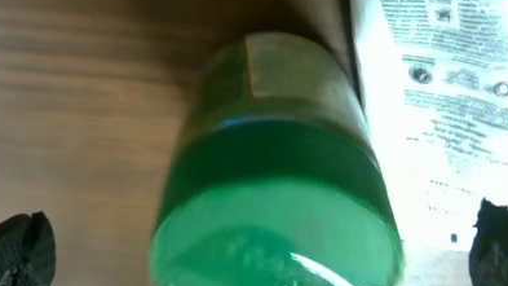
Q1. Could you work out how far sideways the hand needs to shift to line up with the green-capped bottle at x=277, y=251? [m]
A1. right by 0.007 meters

